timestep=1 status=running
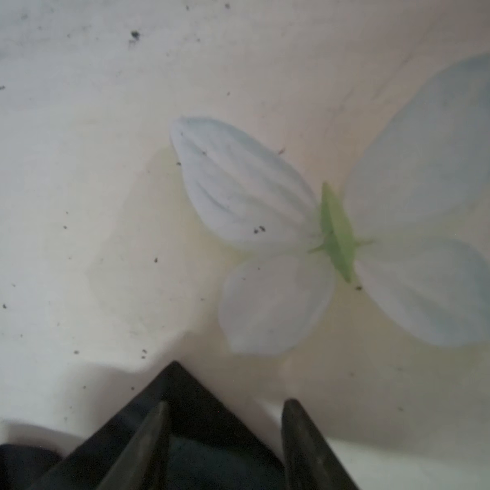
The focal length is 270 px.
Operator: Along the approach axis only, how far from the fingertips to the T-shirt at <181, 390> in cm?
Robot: 1.0
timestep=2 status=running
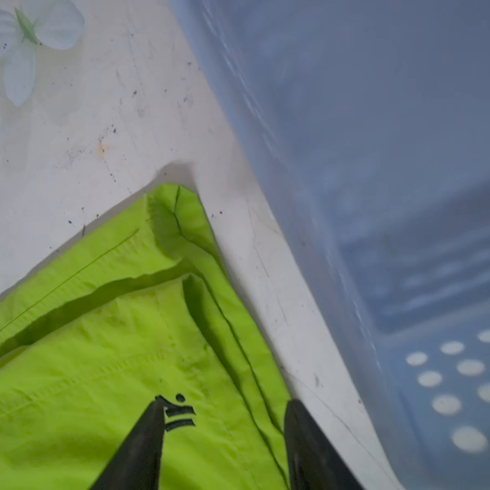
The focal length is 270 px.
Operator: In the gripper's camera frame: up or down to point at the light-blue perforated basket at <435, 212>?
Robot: up
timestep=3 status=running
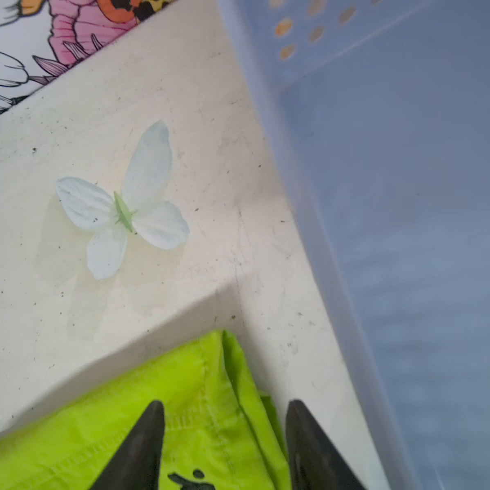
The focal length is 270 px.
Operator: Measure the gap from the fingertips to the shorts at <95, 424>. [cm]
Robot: 13.6
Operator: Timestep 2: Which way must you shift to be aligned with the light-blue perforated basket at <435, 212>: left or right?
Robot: right
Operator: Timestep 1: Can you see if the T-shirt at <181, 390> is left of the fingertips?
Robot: Yes.
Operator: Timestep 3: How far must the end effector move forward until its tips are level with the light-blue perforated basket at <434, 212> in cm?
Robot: 6.8
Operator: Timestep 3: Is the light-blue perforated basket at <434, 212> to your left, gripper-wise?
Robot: No.
